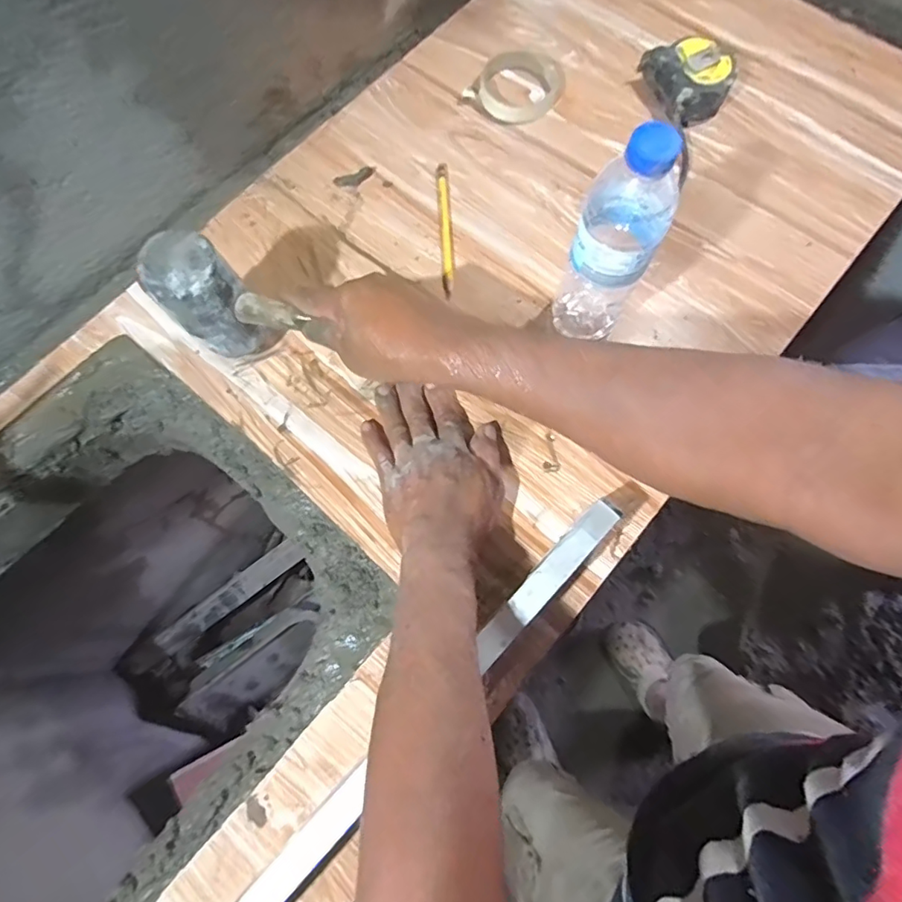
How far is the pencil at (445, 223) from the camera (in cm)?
55.7
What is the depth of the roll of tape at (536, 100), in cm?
61.0
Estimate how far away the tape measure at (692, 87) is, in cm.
59.4
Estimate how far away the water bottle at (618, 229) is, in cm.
43.5
